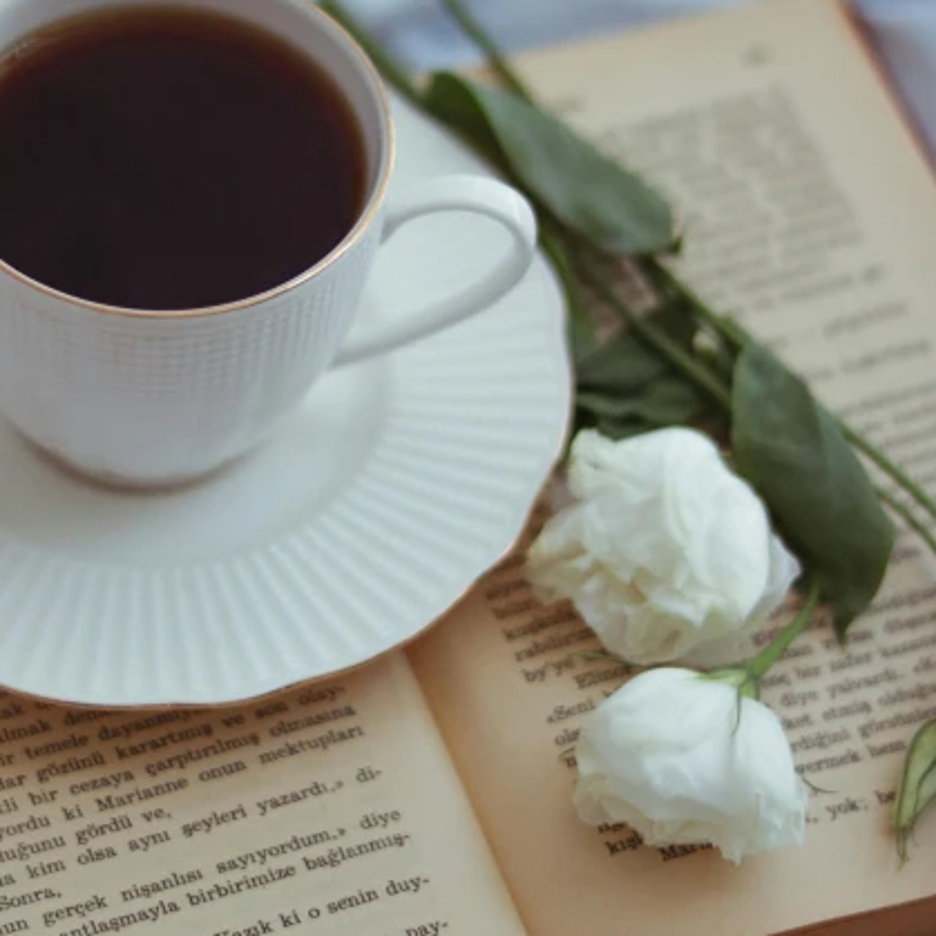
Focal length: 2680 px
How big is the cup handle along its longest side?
41 millimetres

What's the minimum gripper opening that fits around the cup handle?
25 millimetres

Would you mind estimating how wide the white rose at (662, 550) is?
44 millimetres

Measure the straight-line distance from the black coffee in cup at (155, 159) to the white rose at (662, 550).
115 millimetres

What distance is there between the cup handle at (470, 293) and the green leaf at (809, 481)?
78 millimetres

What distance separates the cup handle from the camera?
485 millimetres

